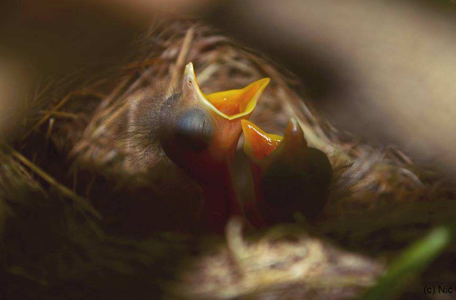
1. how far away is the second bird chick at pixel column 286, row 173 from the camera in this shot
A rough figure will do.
101 mm.
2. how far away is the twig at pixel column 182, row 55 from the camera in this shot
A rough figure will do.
133 mm.
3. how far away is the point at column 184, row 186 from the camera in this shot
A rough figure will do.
114 mm.
